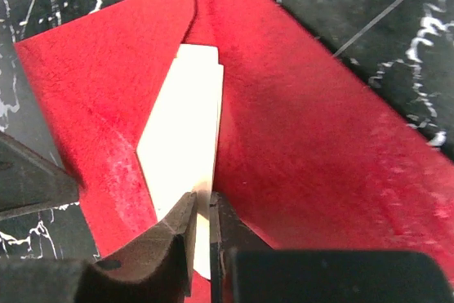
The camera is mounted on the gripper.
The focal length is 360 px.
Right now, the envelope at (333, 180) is 55 mm from the gripper tips.
